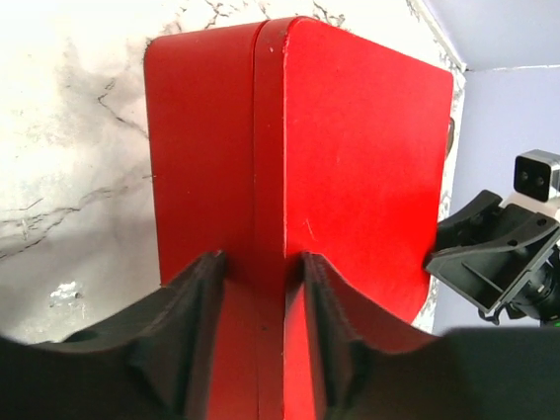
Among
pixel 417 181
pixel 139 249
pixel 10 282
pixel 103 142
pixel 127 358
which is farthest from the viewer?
pixel 417 181

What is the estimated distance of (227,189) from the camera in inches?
5.39

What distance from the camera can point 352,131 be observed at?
15.8 cm

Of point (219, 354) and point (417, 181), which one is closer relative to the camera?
point (219, 354)

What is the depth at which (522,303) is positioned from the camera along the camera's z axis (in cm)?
38.0

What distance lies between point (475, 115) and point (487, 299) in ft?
1.74

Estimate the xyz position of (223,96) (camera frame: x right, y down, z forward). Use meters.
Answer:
(-0.019, -0.038, 0.129)

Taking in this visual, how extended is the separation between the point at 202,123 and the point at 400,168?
12.7cm

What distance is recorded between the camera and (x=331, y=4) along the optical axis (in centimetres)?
26.8

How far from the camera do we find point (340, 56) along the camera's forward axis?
0.14m

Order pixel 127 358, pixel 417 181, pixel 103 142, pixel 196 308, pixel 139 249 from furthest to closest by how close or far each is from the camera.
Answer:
pixel 417 181, pixel 139 249, pixel 103 142, pixel 196 308, pixel 127 358

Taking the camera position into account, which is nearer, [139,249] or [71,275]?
[71,275]

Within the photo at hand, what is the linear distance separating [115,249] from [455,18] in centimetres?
53.6

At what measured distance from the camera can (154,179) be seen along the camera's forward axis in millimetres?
161

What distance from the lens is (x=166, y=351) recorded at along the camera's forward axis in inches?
2.88

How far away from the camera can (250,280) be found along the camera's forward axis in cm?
13.8

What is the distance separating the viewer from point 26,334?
0.13 m

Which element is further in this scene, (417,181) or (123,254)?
(417,181)

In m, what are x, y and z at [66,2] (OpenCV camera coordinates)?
(-0.070, -0.068, 0.126)

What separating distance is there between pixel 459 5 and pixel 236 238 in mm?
480

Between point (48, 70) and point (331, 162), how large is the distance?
0.331 feet

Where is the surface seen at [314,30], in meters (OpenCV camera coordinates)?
(0.011, -0.058, 0.125)

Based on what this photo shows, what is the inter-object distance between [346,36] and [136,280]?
0.13 metres
